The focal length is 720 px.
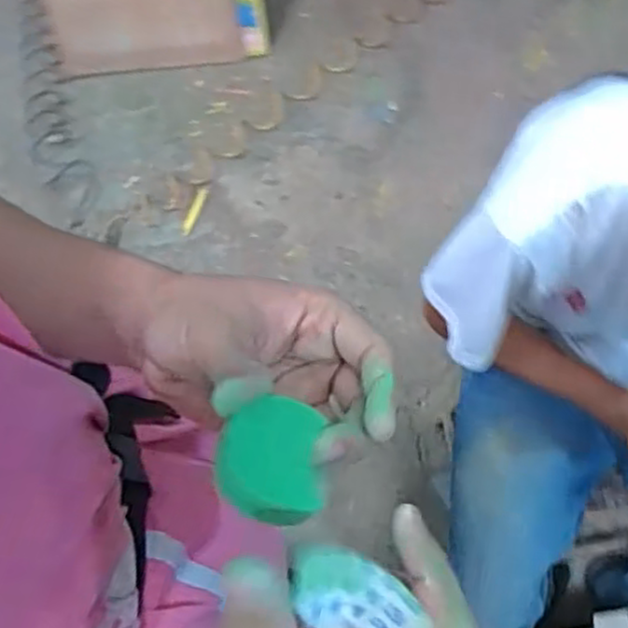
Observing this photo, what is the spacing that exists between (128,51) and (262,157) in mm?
446

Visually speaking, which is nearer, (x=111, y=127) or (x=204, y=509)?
(x=204, y=509)

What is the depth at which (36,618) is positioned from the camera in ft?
1.064

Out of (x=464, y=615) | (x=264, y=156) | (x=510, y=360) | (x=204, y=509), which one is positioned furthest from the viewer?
(x=264, y=156)

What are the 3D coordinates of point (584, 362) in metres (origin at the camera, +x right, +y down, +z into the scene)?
(0.328, 0.059, 0.843)

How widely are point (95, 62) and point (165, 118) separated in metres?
0.254

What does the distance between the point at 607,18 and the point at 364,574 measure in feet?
6.293

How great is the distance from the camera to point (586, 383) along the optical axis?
803mm

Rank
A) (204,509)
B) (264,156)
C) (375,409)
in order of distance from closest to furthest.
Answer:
(375,409) < (204,509) < (264,156)

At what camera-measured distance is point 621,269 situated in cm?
61.7

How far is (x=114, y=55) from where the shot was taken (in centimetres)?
182.1

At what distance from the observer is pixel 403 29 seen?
72.64 inches

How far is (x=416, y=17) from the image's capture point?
6.136ft

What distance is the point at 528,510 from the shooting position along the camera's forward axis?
0.876 m

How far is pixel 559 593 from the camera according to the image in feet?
4.114

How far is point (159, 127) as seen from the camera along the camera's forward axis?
1749 mm

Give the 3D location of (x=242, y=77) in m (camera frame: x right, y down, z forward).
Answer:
(-0.169, -0.575, 1.785)

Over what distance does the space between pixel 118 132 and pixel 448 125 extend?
778mm

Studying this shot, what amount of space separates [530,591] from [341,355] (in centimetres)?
68.2

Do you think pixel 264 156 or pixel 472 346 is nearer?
pixel 472 346

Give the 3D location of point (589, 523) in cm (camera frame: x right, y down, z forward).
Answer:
(36.2, 27.5, 92.0)

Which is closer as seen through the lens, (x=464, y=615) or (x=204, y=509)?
(x=464, y=615)

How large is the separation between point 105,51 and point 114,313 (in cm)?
165.9
